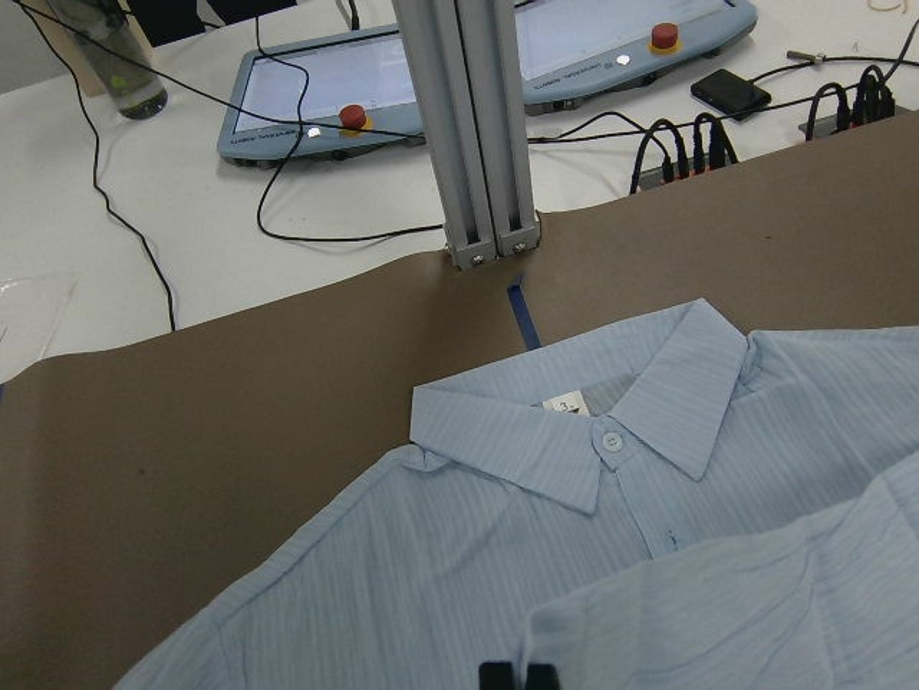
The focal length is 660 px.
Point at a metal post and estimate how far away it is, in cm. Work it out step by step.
Location: (468, 130)
Edge pixels: (425, 135), (523, 113)
Span in the image = √((523 - 425)² + (135 - 113)²) = 100 px
Actual span ≈ 6.1 cm
Depth = focal length · actual span / span in the image = 660 · 6.1 / 100 = 40.3 cm
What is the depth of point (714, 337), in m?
0.432
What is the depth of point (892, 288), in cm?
43.5
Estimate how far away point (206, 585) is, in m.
0.391
